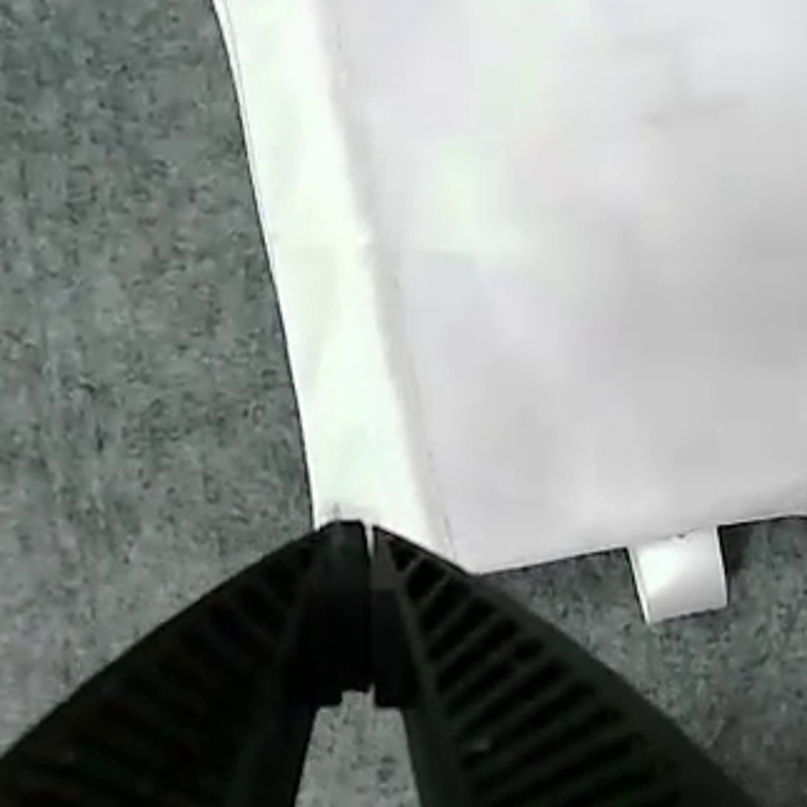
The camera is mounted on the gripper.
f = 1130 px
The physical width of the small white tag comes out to 15 mm.
